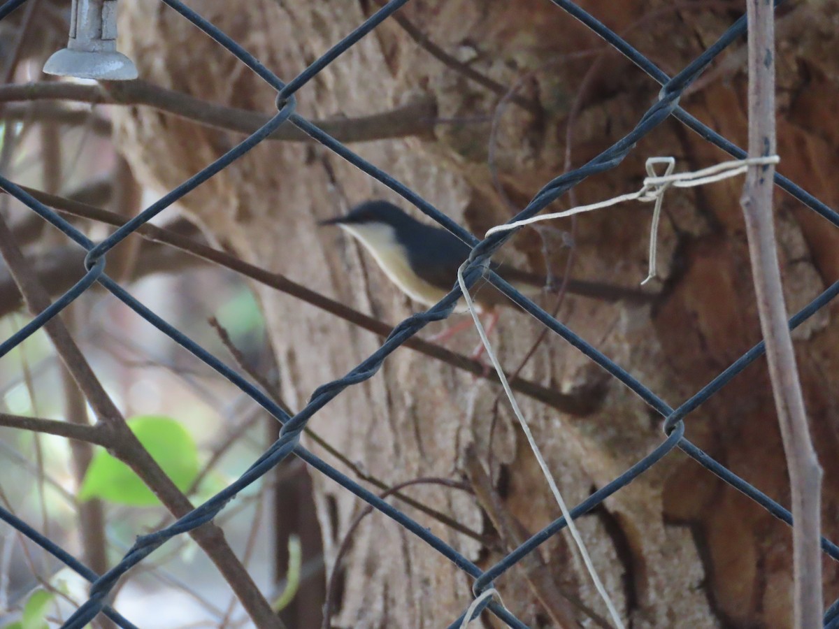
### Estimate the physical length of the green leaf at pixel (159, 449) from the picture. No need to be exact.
0.05 metres

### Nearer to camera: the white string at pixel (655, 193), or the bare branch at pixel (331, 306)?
the white string

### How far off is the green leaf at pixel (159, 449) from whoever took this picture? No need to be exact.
0.50 metres

